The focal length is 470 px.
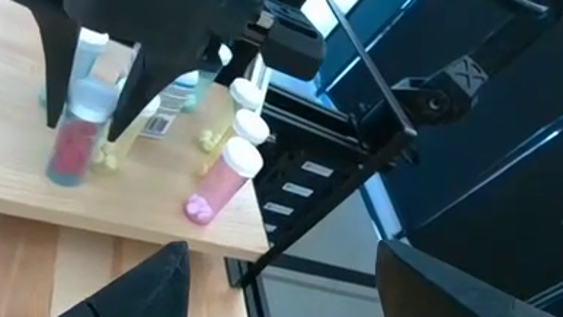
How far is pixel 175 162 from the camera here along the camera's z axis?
340 millimetres

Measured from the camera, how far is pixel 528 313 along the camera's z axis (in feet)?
0.23

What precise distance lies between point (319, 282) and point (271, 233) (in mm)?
1133

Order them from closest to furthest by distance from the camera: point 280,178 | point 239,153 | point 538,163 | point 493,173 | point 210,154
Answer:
point 239,153
point 210,154
point 280,178
point 538,163
point 493,173

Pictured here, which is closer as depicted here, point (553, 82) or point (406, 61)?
point (553, 82)

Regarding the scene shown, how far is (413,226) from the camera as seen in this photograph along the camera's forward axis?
7.401 ft

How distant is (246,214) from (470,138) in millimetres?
1980

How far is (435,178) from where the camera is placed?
2.23 m

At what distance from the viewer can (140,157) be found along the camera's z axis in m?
0.32

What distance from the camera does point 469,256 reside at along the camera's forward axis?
2.00 meters

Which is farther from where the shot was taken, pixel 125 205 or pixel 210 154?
pixel 210 154

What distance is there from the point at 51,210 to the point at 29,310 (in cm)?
5.8

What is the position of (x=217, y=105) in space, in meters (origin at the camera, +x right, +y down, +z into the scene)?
(-0.059, -0.048, 0.428)

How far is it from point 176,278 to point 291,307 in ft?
5.09

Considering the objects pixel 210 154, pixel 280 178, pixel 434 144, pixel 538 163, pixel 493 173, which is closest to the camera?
pixel 210 154

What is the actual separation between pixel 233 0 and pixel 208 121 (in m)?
0.26

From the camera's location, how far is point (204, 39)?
0.15 m

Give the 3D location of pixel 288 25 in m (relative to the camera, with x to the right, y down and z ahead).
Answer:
(0.003, -0.060, 0.218)

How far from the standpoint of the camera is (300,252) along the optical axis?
1.80 meters

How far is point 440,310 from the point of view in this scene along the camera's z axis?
0.08m

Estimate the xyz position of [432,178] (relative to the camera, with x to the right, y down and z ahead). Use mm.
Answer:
(692, 93, 2245)

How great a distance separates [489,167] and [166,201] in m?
1.96

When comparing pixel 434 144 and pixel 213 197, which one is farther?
pixel 434 144
